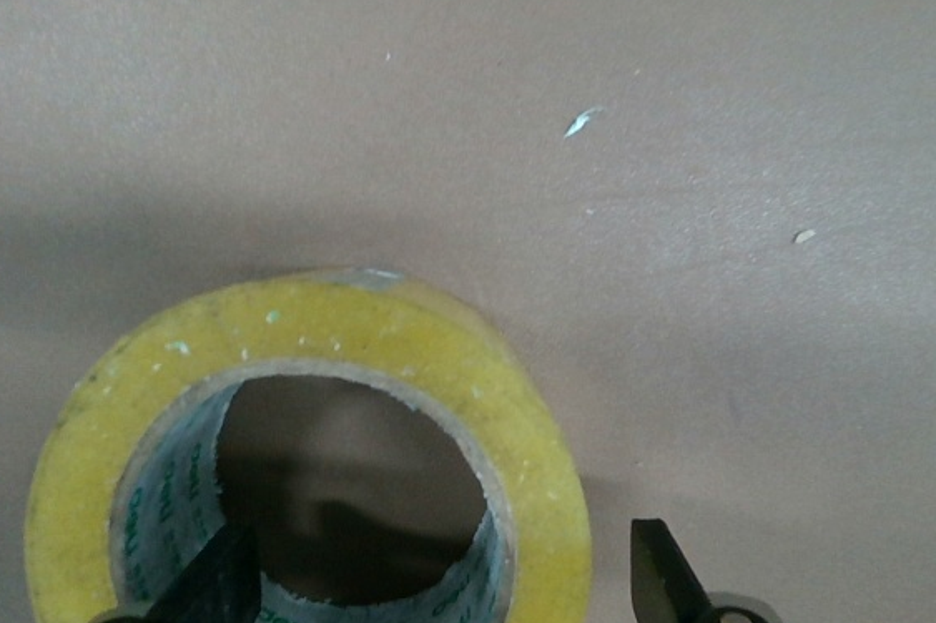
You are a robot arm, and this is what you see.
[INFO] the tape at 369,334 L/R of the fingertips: Left
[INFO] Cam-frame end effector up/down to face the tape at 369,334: Up
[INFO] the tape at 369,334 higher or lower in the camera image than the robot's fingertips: Higher
